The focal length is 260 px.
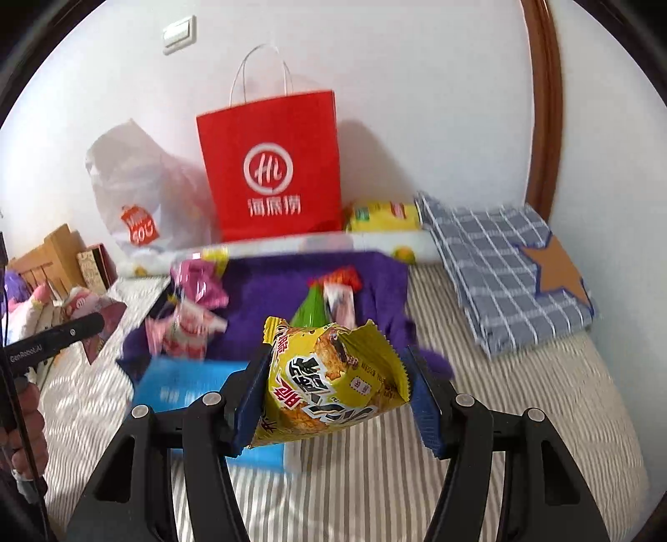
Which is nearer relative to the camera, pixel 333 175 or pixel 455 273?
pixel 455 273

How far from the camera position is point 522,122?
1.238 ft

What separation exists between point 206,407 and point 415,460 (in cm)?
18.7

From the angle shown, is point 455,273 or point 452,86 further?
point 452,86

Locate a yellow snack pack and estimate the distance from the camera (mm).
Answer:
[334,384], 79 mm

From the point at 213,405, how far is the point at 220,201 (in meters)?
0.416

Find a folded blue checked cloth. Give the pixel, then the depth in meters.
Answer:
[500, 259], 0.343 meters

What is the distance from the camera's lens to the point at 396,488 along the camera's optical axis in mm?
155

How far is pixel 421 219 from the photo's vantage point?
1.478 feet

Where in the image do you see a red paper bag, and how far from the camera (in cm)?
(271,171), 36.7 cm

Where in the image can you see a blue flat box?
(188, 388)

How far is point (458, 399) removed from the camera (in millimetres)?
74

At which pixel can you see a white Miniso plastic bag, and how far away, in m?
(137, 200), 0.336 m

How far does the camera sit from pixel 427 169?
0.474 m

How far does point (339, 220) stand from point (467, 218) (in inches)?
8.99

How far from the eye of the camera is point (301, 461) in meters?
0.179

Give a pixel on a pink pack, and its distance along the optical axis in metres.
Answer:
(200,284), 0.315 metres

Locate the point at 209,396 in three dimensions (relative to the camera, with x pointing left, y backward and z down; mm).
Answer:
(44, -73, 38)

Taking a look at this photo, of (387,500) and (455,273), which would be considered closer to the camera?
(387,500)

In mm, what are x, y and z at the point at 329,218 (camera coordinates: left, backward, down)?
(16, -413, -107)

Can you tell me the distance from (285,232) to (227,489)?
1.370ft

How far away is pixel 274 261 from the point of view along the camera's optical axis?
382 mm

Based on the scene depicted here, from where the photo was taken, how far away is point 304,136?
33.0 centimetres
